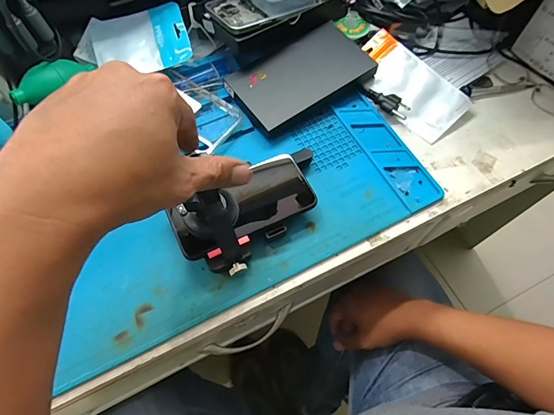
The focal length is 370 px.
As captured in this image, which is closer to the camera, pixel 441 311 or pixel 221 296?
pixel 221 296

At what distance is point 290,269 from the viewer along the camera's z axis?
0.381m

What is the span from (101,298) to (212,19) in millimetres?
352

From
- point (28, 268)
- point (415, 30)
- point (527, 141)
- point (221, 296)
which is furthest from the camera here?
point (415, 30)

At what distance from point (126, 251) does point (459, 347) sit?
0.401m

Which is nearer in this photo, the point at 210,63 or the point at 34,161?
the point at 34,161

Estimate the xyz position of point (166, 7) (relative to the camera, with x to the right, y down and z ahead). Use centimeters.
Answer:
(-14.6, -26.6, 48.9)

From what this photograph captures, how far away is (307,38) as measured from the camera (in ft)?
1.654

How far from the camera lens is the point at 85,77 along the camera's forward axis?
20.6 centimetres

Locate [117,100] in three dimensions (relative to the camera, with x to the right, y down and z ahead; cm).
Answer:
(-8.5, -5.7, 19.5)

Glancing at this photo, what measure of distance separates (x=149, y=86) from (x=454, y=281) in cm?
117.0

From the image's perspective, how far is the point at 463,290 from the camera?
113.9 centimetres

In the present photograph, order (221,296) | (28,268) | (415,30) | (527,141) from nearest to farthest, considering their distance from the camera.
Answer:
(28,268) < (221,296) < (527,141) < (415,30)

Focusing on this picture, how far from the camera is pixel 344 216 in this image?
408 millimetres

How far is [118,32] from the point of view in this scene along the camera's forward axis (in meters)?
0.488

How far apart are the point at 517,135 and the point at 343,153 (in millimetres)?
227

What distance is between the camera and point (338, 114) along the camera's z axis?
47.6 centimetres

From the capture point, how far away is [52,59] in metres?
0.439

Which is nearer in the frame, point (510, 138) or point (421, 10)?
point (510, 138)

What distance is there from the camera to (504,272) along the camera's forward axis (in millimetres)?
1333

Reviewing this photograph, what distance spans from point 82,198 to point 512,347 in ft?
1.456

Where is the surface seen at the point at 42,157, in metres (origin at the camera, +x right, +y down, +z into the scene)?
(-0.109, -0.023, 0.171)

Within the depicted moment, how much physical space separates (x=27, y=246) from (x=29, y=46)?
15.01 inches
